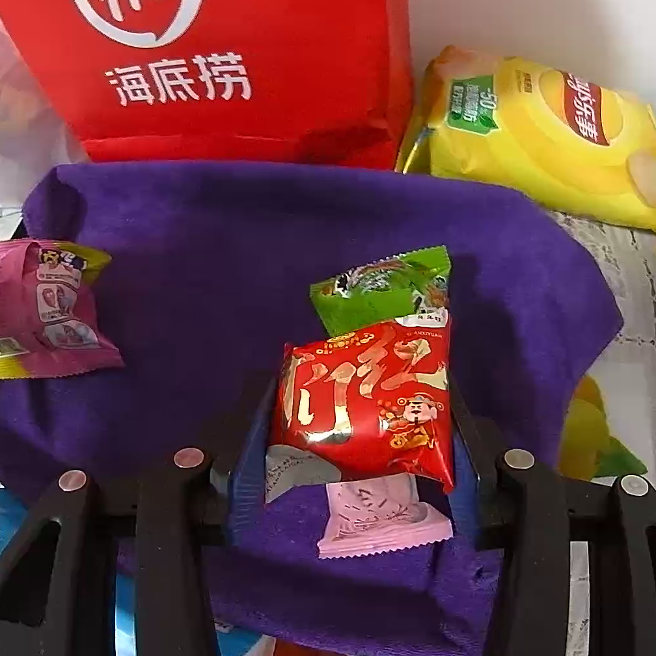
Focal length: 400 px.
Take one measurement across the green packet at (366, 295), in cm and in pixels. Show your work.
Actual size ≈ 6.4 cm
Opposite edges: (315, 310), (450, 272)
Apparent size = √((450 - 315)² + (310 - 272)²) = 140 px
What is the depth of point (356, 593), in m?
0.124
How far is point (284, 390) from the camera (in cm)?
10.5
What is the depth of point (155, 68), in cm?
16.3
